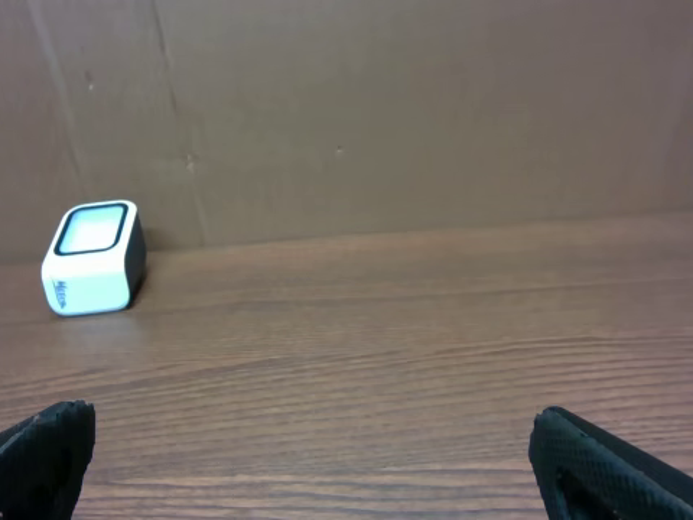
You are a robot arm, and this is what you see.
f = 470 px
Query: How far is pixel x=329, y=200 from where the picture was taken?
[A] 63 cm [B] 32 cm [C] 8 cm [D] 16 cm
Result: [A] 63 cm
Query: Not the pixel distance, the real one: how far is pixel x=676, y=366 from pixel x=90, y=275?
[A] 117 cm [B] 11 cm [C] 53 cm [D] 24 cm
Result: [C] 53 cm
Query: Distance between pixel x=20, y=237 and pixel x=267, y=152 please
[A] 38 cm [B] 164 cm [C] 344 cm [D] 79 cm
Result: [A] 38 cm
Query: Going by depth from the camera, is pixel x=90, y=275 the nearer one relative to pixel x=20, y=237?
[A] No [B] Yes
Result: [B] Yes
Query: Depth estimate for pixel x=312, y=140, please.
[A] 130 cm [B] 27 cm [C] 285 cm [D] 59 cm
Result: [D] 59 cm
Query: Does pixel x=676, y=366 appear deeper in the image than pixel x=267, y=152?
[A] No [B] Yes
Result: [A] No
